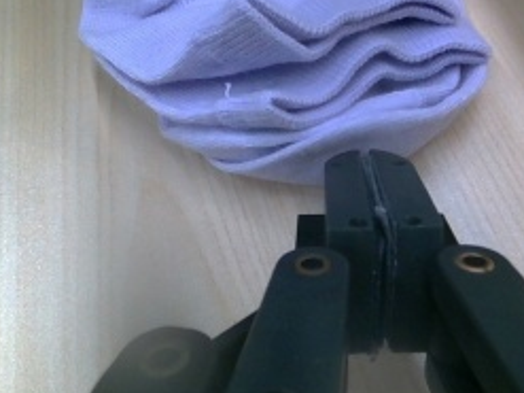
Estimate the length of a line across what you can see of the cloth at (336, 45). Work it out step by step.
Real span ≈ 9.0 cm
Opposite edges: (88, 45), (486, 45)
Span in pixels = 486 - 88 = 398 px
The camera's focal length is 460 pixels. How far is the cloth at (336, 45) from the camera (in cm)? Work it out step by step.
Depth = focal length × real span / span in pixels = 460 × 9.0 / 398 = 10.4 cm
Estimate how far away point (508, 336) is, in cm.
5.5
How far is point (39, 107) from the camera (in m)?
0.13
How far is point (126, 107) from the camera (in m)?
0.13
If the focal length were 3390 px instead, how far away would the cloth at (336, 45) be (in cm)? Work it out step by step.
Depth = focal length × real span / span in pixels = 3390 × 9.0 / 398 = 76.7 cm
